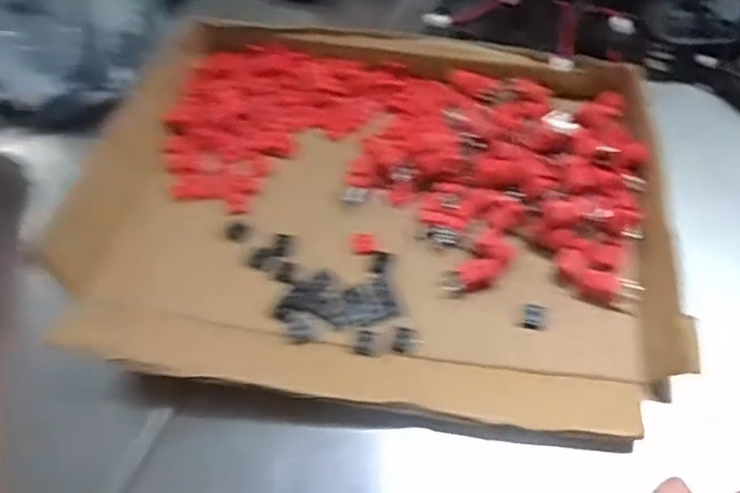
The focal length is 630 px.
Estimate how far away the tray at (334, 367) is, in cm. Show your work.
Edge pixels: (41, 246), (698, 334)
True size ~ 40.3 cm
Size in the image = sqrt((698 - 41)**2 + (334 - 246)**2) = 663 px
Distance from the camera = focal length * true size / size in the image = 630 * 40.3 / 663 = 38.3 cm
